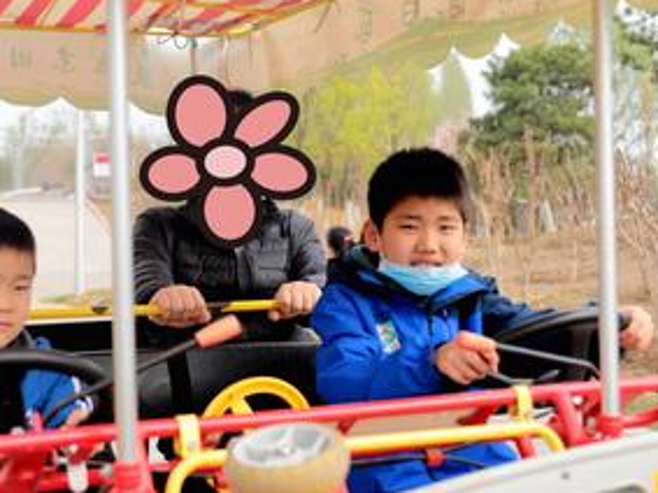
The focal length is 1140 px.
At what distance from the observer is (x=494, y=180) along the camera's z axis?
1292 centimetres

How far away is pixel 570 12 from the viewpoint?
351cm

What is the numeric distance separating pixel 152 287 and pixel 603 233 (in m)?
1.64

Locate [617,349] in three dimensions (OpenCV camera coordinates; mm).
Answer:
(613, 220, 2451)

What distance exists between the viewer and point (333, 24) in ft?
14.5

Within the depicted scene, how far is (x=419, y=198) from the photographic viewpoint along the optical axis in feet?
8.92

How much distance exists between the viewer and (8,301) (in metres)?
2.45

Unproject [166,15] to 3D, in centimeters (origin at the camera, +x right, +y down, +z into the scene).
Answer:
(-65, -93, 452)

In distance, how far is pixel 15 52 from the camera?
4.73m

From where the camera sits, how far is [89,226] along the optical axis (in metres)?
20.0

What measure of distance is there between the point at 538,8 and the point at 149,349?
1.61 metres

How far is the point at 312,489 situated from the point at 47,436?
1.89 feet

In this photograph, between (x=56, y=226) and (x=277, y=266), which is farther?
(x=56, y=226)

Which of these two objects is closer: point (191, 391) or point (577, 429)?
point (577, 429)

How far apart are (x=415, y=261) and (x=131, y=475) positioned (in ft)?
3.41

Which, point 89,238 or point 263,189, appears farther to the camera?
point 89,238

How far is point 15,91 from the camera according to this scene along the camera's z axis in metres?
4.88

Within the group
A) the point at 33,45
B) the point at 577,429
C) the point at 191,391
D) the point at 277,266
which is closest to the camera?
the point at 577,429

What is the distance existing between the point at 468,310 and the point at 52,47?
2634 mm

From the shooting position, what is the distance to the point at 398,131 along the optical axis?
2852 cm

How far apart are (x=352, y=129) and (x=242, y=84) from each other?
2141 cm

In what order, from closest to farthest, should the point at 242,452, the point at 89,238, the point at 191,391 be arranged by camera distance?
the point at 242,452 → the point at 191,391 → the point at 89,238

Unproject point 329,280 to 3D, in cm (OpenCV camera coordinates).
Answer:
(0, 8, 284)
